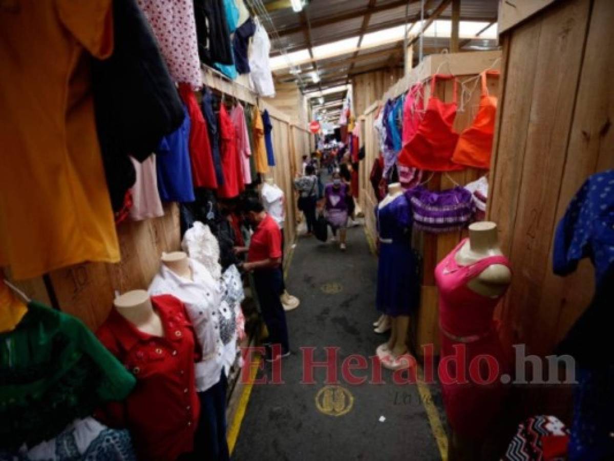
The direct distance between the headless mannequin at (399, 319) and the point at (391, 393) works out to 2.1 feet.
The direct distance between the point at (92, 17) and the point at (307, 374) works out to 10.1 feet.
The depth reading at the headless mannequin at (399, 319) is 11.2 feet.
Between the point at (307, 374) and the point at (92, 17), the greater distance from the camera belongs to the point at (307, 374).
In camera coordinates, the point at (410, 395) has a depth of 10.2 feet.
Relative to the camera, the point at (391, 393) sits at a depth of 10.3 feet.
